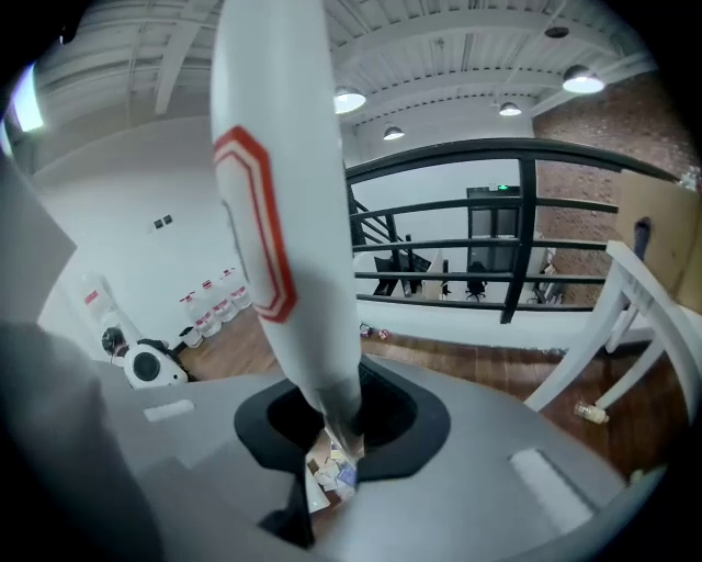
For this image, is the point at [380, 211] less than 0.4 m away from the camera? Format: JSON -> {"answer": false}
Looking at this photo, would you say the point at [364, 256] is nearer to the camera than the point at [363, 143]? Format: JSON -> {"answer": true}
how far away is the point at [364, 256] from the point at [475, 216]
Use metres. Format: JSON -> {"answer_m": 5.20}
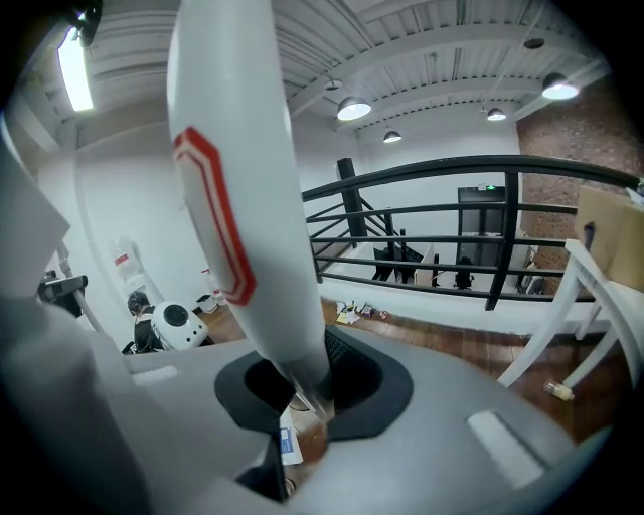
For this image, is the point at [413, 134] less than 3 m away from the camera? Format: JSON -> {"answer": false}
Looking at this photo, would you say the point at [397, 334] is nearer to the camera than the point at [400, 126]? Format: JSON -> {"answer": true}
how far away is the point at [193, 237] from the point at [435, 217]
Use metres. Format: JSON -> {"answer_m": 6.48}
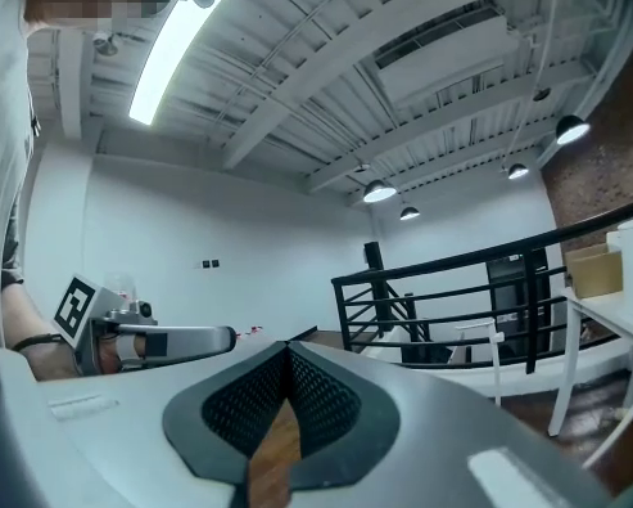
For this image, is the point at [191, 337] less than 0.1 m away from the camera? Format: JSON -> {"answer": false}
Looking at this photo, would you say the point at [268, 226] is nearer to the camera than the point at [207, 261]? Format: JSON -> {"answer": false}
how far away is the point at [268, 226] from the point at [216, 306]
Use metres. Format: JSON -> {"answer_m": 1.48}
